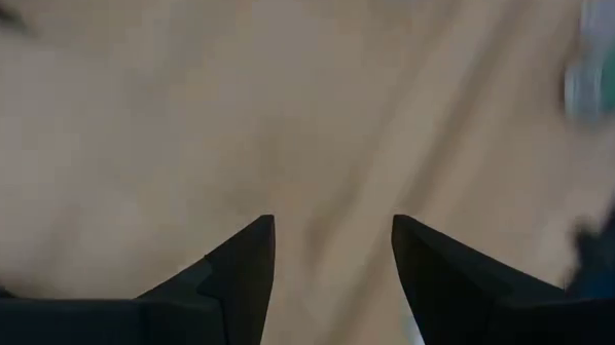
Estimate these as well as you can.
Query: Along the viewing direction, how far away is the point at (537, 79) (inches)?
Result: 11.5in.
Query: Along the viewing direction, how far away is the point at (311, 87) (inches)?
Result: 10.8in.
Query: Along the viewing direction, how far away is the point at (219, 102) (inches)?
Result: 10.5in.
